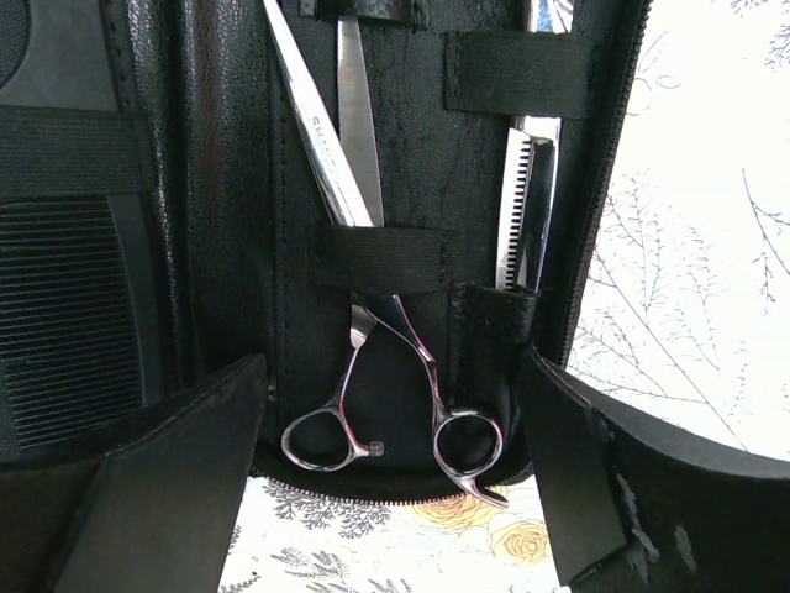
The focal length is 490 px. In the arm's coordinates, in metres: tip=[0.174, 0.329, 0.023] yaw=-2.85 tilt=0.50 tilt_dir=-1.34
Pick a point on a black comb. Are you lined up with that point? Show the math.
Black comb: pixel (56, 320)
Going straight down, the gripper lands at: (390, 363)
Offset right in the image ≈ -0.086 m
Offset up in the image ≈ 0.024 m
Image right, in the arm's axes = (cos(yaw), sin(yaw)) = (cos(-2.85), sin(-2.85)) = (-0.958, -0.287)
Image up, in the arm's axes = (-sin(yaw), cos(yaw)) = (0.287, -0.958)
Move = offset right × image right + offset up × image up = -0.086 × (-0.958, -0.287) + 0.024 × (0.287, -0.958) = (0.089, 0.002) m
Goal = tip + move = (0.174, 0.329) + (0.089, 0.002) = (0.263, 0.331) m
Length of the move = √(0.089² + 0.002²) = 0.089 m
Lined up (within 0.02 m)? 0.089 ≥ 0.02, so no
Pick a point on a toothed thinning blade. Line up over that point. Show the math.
Toothed thinning blade: pixel (525, 210)
Going straight down, the gripper lands at: (390, 363)
Offset right in the image ≈ 0.037 m
Offset up in the image ≈ 0.047 m
Image right, in the arm's axes = (cos(yaw), sin(yaw)) = (cos(-2.85), sin(-2.85)) = (-0.958, -0.287)
Image up, in the arm's axes = (-sin(yaw), cos(yaw)) = (0.287, -0.958)
Move = offset right × image right + offset up × image up = 0.037 × (-0.958, -0.287) + 0.047 × (0.287, -0.958) = (-0.022, -0.056) m
Goal = tip + move = (0.174, 0.329) + (-0.022, -0.056) = (0.152, 0.273) m
Length of the move = √((-0.022)² + (-0.056)²) = 0.060 m
Lined up before the move (within 0.02 m)? 0.060 ≥ 0.02, so no
